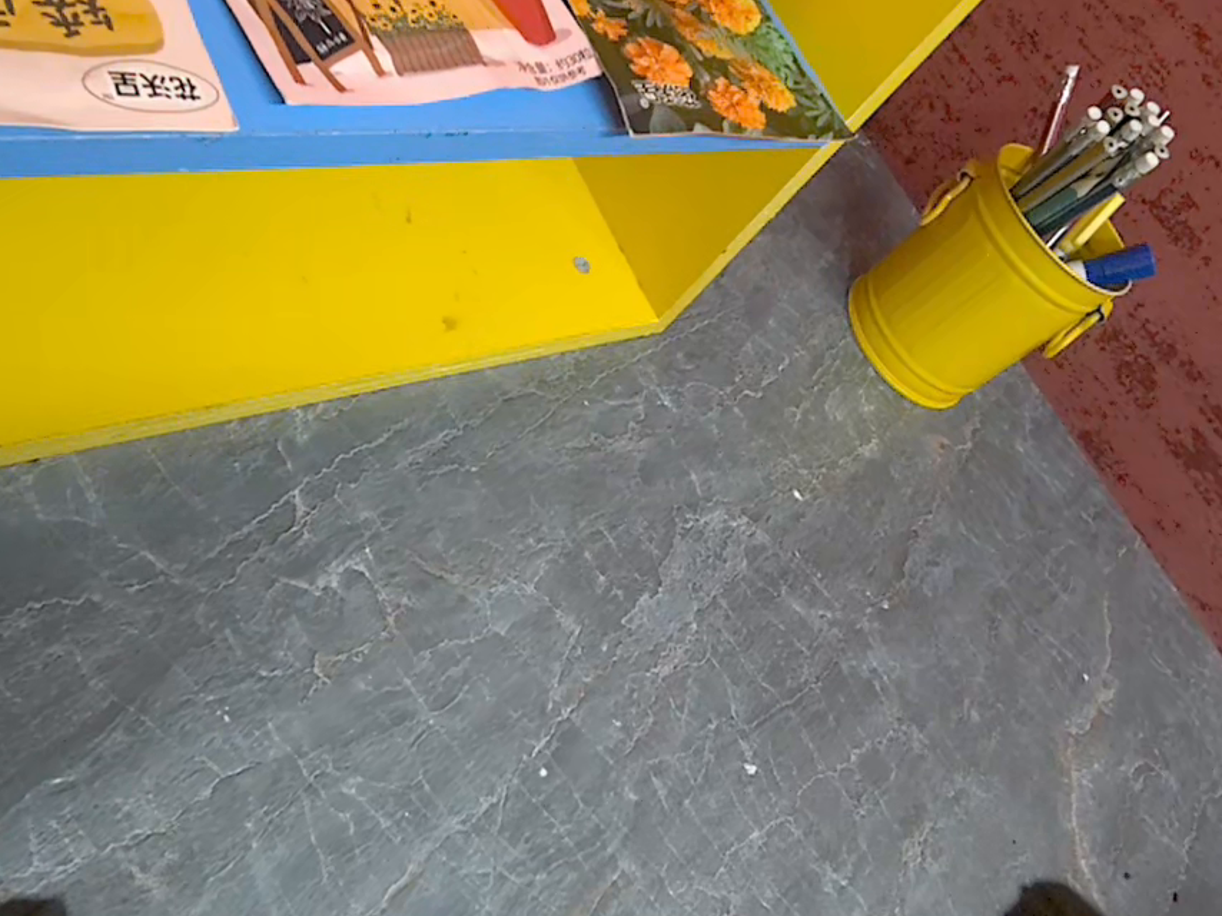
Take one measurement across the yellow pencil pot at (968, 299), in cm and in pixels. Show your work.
Actual size ≈ 11.0 cm
Edges: (863, 350), (1042, 242)
Size in pixels = sqrt((1042 - 863)^2 + (350 - 242)^2) = 209 px
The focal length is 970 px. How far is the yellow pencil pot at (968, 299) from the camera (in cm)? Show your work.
Depth = focal length * actual size / size in pixels = 970 * 11.0 / 209 = 51.1 cm
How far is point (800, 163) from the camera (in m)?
0.395
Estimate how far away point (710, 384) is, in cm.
49.0
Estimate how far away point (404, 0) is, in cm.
27.7
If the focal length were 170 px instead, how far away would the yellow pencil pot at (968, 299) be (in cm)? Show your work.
Depth = focal length * actual size / size in pixels = 170 * 11.0 / 209 = 8.9 cm
